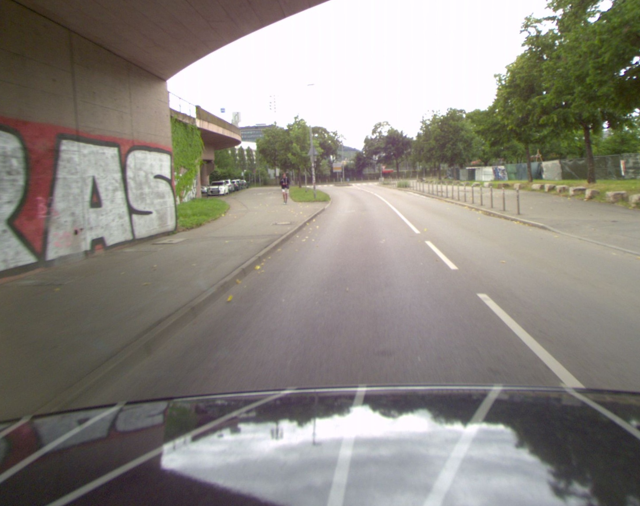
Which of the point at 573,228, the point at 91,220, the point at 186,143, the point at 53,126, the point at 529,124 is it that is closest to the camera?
the point at 53,126

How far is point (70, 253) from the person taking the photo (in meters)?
8.16

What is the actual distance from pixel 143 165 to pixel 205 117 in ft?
72.9

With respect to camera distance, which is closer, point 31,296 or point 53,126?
point 31,296

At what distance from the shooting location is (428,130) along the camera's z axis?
182 feet

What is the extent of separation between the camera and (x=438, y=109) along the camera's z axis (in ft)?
187

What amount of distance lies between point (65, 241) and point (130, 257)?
1501mm

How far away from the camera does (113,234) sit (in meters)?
9.42

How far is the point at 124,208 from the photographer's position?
9.80 m

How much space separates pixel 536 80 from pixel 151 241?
20.0 m

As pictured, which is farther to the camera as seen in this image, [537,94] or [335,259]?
[537,94]

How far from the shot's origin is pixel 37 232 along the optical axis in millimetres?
7367

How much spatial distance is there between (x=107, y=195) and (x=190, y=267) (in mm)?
2921

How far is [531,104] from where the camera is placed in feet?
63.4

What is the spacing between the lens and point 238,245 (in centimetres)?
1042

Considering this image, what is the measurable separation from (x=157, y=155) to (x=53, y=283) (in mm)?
4962

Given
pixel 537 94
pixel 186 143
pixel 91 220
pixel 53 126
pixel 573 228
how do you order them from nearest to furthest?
pixel 53 126, pixel 91 220, pixel 573 228, pixel 537 94, pixel 186 143

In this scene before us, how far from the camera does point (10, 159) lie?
6.75 meters

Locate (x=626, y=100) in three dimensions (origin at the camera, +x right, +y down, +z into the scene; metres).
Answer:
(10.84, -5.27, 12.38)

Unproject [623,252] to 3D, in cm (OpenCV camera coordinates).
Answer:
(607, 1, 750)

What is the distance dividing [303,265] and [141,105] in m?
6.21

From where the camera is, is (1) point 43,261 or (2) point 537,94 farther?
(2) point 537,94

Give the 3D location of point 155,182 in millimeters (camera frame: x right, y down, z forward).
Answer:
(-4347, -1949, 11145)
